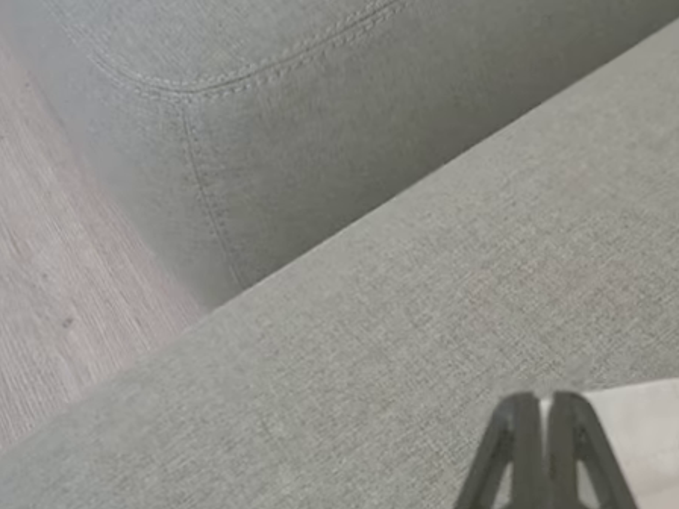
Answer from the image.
I'd like the distance from the camera to the point at (452,314). Tell me briefly. -> I'd say 9.2 inches.
So how far away from us is the point at (58,282) in this picture? Tell me briefly. -> 33.4 inches or so.
Which sits in front relative to the camera, the point at (247,408) or the point at (320,182)? Tell me briefly. -> The point at (247,408), I think.
Any idea how far the point at (247,408) is from the point at (58,282)? Tell me briefly. -> Estimated: 25.8 inches.
If I'm looking through this camera, how far away is the point at (587,159)? Tell me briefly. -> It's about 10.3 inches away.
If you measured straight from the point at (320,182) to the point at (587,159) with a ruler, what would you get? Tell me briefly. -> That's roughly 7.6 inches.
I'd like the distance from the camera to the point at (102,47). Tell me briefly. -> Around 17.9 inches.
Estimate the true distance between the point at (102,47) and the point at (50,334). Tell me briefly. -> Around 16.9 inches.
